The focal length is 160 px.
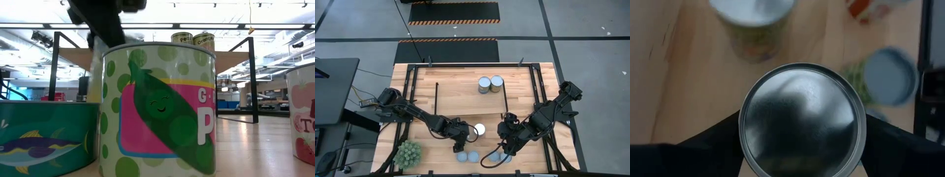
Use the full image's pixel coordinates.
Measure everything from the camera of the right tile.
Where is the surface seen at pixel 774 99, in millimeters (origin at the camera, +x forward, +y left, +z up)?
(87, 8, -5)

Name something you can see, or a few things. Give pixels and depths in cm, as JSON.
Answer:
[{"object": "can", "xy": [802, 118], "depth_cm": 8.6}]

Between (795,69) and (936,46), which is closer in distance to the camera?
(795,69)

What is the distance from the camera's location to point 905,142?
2.50 inches

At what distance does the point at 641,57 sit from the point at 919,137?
257 mm

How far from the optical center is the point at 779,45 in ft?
0.675

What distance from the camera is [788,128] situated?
84 millimetres

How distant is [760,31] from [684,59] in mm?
124

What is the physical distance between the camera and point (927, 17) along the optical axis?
0.803 feet

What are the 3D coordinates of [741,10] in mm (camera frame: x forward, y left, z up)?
(108, 32, 54)

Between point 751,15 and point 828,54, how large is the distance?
133mm

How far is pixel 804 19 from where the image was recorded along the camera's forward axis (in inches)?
8.45

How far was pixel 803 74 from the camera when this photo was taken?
0.295ft

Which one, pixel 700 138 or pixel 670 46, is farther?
pixel 670 46

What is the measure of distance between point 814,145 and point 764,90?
3.9cm

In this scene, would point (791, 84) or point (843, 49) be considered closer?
point (791, 84)

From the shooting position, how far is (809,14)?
0.216 m

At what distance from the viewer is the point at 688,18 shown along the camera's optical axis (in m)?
0.192
